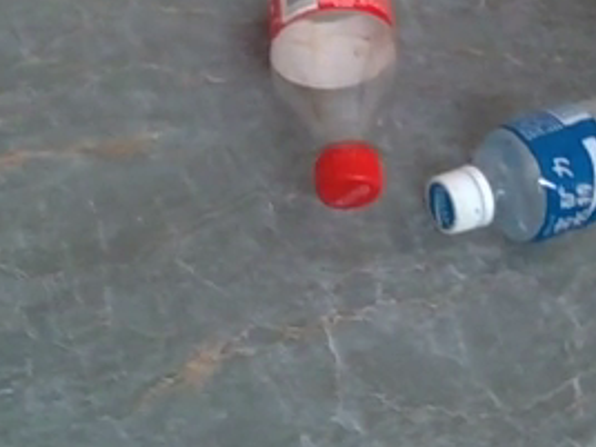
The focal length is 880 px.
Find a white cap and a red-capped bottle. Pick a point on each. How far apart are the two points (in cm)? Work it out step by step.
White cap: at (459, 194), depth ≈ 42.4 cm
Red-capped bottle: at (330, 1), depth ≈ 41.0 cm
Offset in the image plane ≈ 11.1 cm
Depth offset = 42.4 - 41.0 = 1.4 cm
Distance = √(offset in the image plane² + depth offset²) = √(11.1² + 1.4²) = 11.2 cm
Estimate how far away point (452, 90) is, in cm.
50.9
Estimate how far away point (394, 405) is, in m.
0.374
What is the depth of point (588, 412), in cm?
42.7
